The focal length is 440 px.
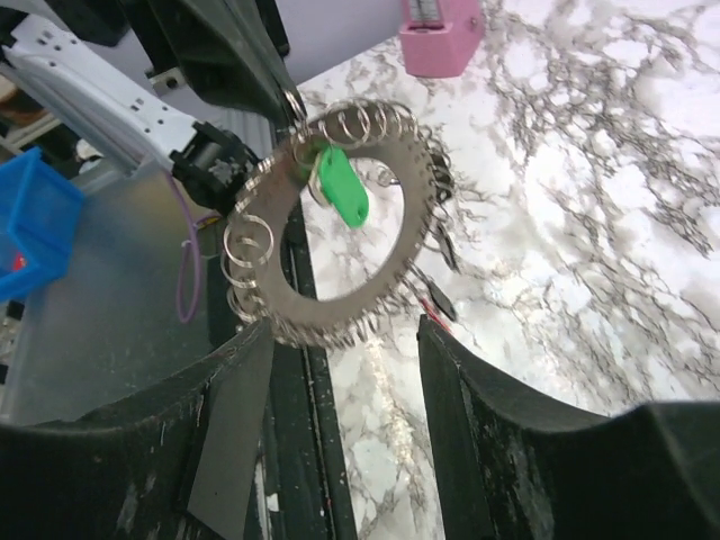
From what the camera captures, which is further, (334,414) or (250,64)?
(334,414)

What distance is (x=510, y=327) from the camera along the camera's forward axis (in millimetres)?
429

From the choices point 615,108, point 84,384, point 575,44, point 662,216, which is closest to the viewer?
point 662,216

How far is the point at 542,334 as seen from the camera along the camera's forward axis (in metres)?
0.414

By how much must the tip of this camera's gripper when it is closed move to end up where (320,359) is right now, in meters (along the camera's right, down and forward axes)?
(-0.042, 0.078, 0.346)

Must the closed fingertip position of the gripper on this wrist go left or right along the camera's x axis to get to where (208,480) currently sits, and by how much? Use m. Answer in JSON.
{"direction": "left", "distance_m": 0.025}

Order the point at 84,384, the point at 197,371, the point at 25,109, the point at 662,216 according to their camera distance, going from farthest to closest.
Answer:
the point at 25,109
the point at 84,384
the point at 662,216
the point at 197,371

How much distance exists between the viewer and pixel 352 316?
0.225 m

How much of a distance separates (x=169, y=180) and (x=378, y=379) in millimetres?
541

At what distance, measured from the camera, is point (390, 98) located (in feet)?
2.164

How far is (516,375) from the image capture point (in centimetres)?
40.6

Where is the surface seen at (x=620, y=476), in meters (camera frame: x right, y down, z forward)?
(0.025, 0.019, 0.042)

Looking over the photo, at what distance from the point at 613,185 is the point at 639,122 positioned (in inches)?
3.49

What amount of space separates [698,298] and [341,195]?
1.158 feet

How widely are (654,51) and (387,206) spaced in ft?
1.201

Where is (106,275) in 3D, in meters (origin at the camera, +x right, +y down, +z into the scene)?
(-0.419, 0.004, 0.715)

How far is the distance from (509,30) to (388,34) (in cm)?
21.9

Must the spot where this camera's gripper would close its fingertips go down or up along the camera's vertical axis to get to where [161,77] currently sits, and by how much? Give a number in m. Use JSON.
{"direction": "up", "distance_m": 0.123}

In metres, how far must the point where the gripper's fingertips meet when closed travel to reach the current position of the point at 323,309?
0.078

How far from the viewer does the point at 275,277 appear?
221 mm

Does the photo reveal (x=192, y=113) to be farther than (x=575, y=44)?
Yes

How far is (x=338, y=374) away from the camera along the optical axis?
0.475 m

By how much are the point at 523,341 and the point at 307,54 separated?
2.015 ft

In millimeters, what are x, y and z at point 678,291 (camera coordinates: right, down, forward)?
(280, 17, 387)

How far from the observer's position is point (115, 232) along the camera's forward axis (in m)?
0.763

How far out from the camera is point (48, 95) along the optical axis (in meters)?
0.656

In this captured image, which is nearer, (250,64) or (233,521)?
(233,521)
